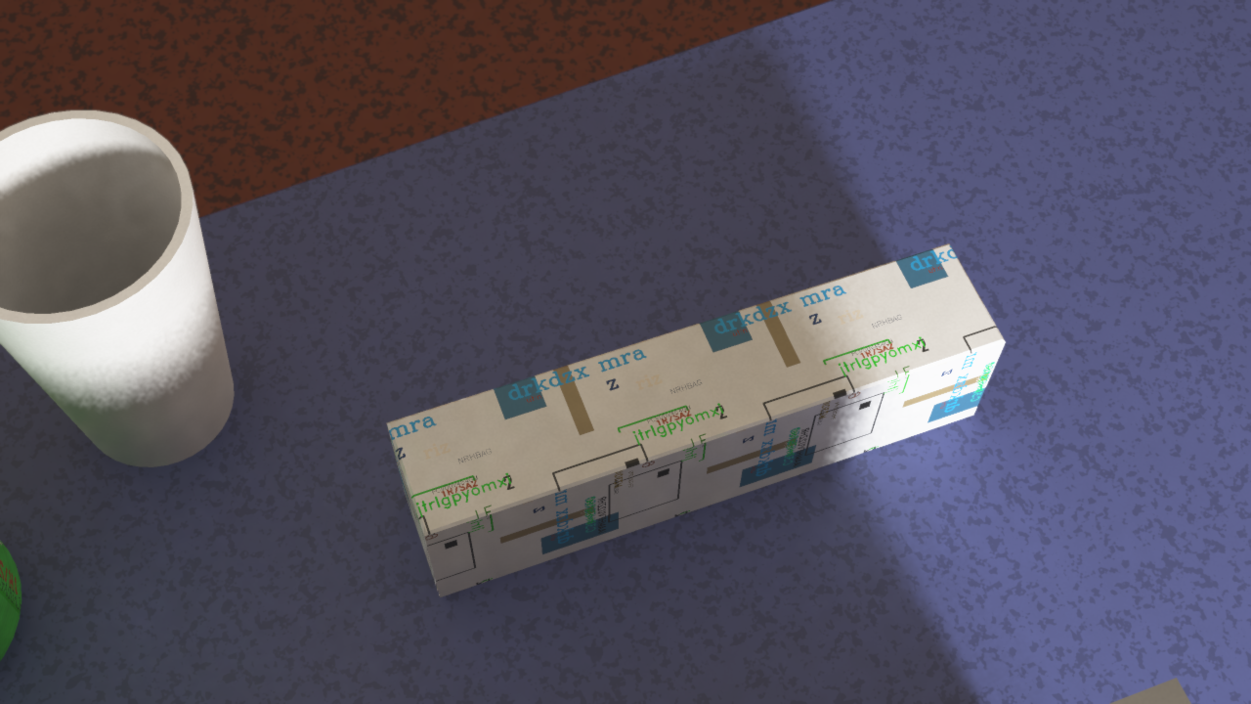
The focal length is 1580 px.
Query: More than 0.7 meters between the camera and the cup near (89, 248)? Yes or no?
Result: no
Query: Depth to the box near (693, 417), please.
Result: about 0.456 meters
Query: Between the cup near (89, 248) and the box near (693, 417), what's the distance?
Result: about 0.189 meters
Query: How far from the camera would you say the point at (1215, 463) is?
Result: about 0.505 meters
